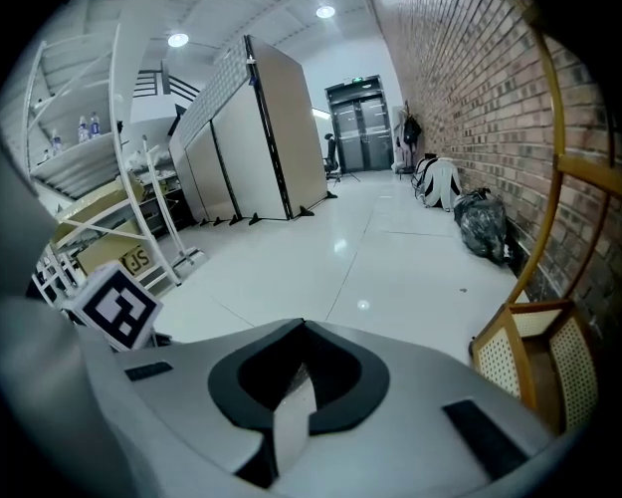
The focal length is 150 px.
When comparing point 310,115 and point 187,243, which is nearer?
point 310,115

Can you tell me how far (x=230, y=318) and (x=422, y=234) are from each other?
1.040m

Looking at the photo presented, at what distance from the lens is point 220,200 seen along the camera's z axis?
1789 mm

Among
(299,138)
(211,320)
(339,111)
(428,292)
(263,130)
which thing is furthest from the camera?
(339,111)

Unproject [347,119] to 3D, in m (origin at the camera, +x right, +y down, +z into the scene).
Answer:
(1.238, -4.207, 3.852)

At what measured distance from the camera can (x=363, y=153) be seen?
14.158ft

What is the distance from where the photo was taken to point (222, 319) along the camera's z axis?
0.499m

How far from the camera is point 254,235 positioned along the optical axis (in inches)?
48.13

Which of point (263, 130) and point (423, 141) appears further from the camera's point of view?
point (423, 141)

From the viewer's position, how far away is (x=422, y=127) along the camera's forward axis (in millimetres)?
1742

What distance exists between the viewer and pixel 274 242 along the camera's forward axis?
1.013 m

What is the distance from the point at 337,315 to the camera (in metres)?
0.456

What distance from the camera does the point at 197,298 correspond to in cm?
62.0

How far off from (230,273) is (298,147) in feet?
4.122

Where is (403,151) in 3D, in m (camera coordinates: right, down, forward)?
(1.831, -1.879, 2.350)

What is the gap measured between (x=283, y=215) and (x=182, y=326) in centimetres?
111.5

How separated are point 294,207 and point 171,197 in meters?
2.931

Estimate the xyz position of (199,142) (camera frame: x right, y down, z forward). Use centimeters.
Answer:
(-146.0, -139.1, 141.2)

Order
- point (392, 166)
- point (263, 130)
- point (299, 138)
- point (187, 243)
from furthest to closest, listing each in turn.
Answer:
point (392, 166)
point (187, 243)
point (299, 138)
point (263, 130)

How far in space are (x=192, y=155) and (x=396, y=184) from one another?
3152 millimetres

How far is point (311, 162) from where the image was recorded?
4.918 ft

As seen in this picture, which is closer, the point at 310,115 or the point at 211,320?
the point at 211,320

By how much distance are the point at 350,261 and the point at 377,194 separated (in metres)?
1.358
